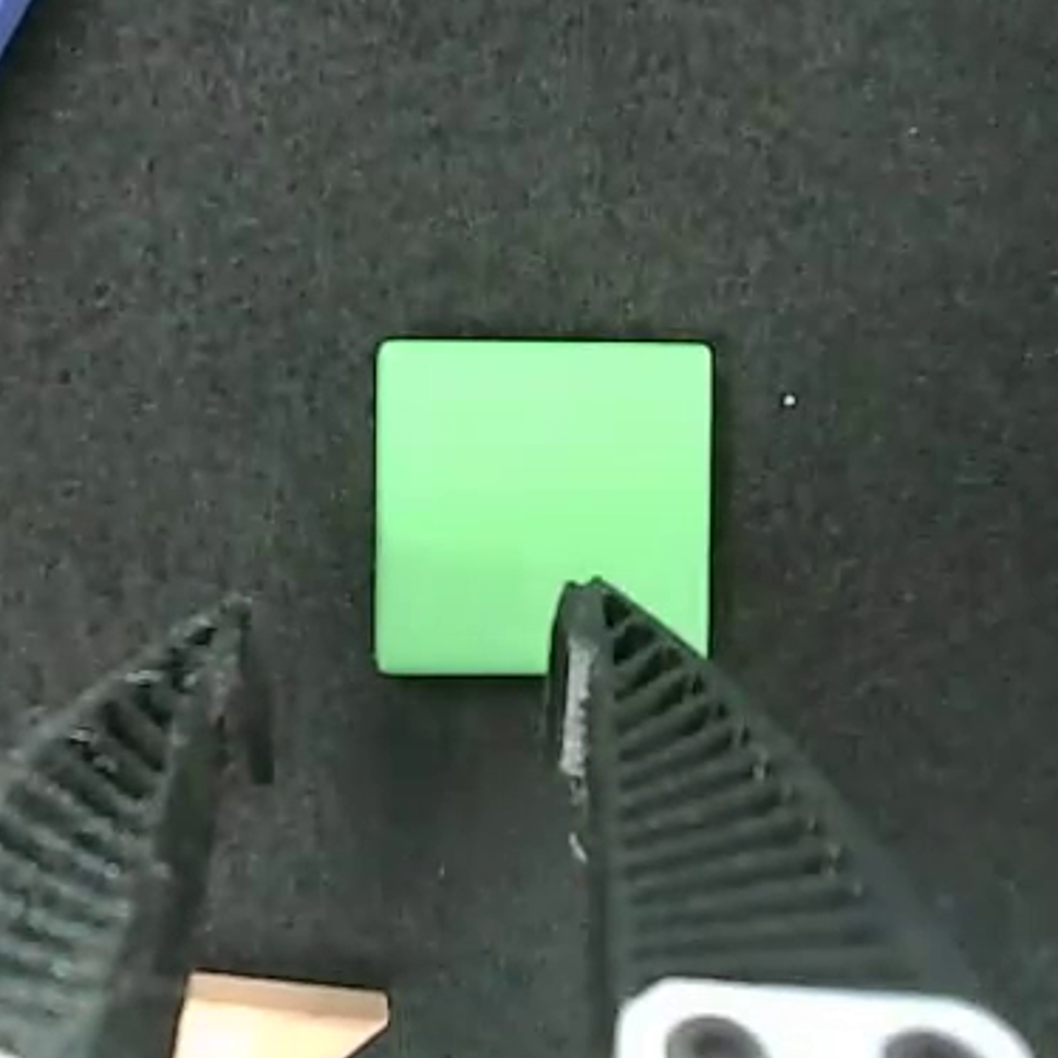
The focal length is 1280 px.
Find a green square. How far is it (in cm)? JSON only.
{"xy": [541, 468], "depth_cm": 13.6}
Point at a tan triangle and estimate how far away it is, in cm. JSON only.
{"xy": [258, 1039], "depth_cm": 13.9}
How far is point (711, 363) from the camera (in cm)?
14.4
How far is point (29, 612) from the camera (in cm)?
14.3
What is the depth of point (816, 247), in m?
0.144
